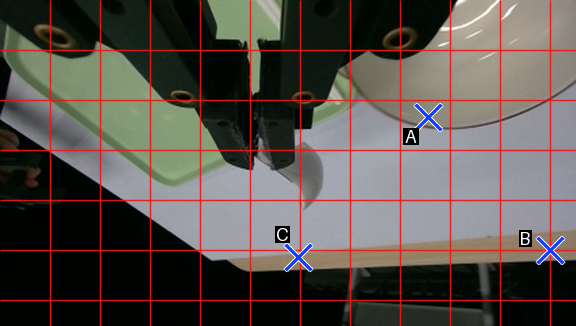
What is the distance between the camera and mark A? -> 17.6 centimeters
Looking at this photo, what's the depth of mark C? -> 62.9 centimeters
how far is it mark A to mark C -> 51.2 centimeters
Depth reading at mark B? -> 36.6 centimeters
